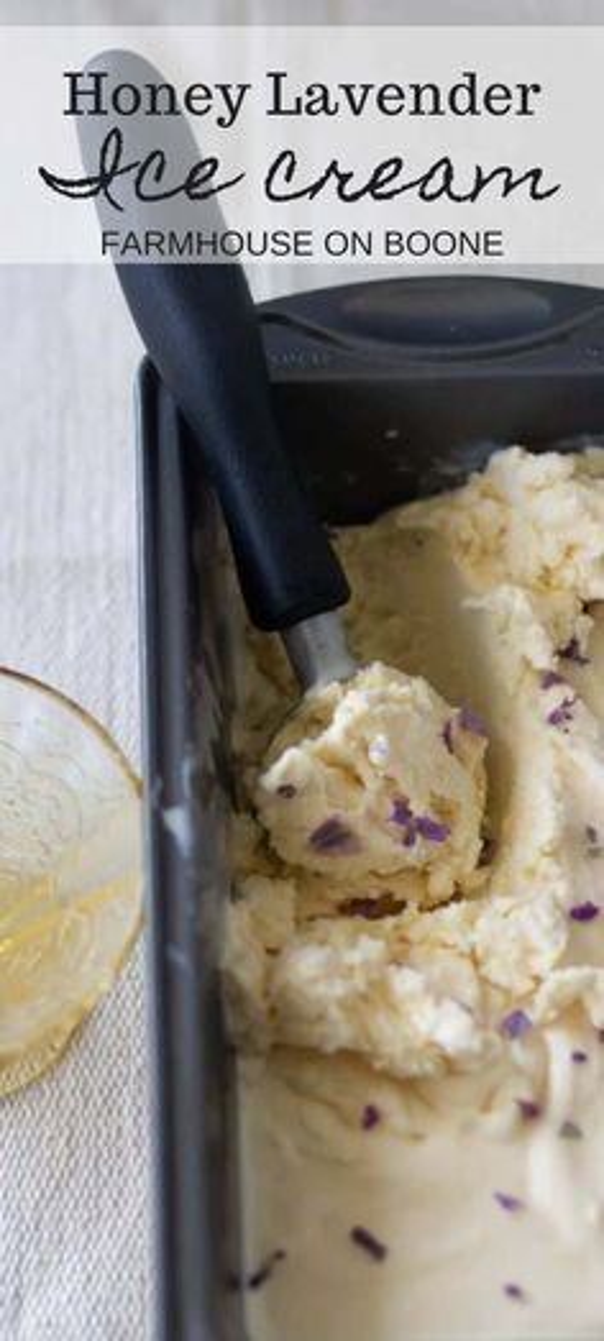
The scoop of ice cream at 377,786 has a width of 5 centimetres.
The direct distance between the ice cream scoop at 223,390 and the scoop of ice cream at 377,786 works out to 9 centimetres.
